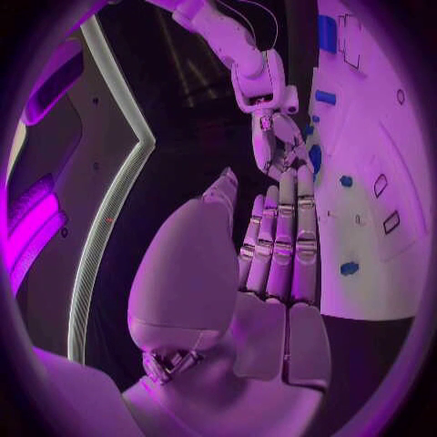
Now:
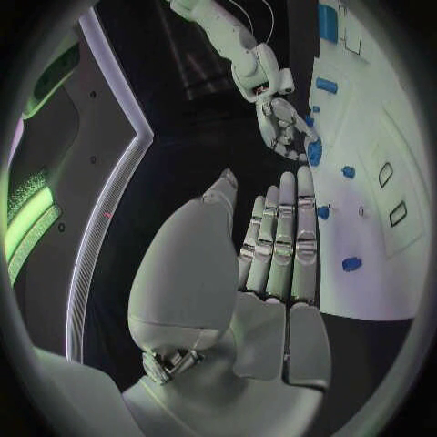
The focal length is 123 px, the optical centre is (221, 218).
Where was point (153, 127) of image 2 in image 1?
[155, 134]
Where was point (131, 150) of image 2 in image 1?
[133, 157]
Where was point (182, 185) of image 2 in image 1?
[184, 191]
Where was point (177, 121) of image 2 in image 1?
[179, 128]
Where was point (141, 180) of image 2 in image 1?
[143, 186]
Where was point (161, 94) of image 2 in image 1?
[162, 101]
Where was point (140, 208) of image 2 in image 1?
[142, 214]
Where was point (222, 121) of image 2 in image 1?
[223, 128]
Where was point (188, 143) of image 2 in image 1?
[190, 150]
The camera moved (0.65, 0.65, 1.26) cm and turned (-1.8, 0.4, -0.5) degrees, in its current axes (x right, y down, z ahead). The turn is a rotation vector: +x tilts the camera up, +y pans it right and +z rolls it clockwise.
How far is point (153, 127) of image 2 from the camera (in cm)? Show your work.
In image 1: (155, 134)
Lens distortion: too large to triangulate
Depth by eye ≈ 125.7 cm
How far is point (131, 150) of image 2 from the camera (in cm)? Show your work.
In image 1: (133, 157)
Lens distortion: too large to triangulate
Depth by eye ≈ 106.3 cm
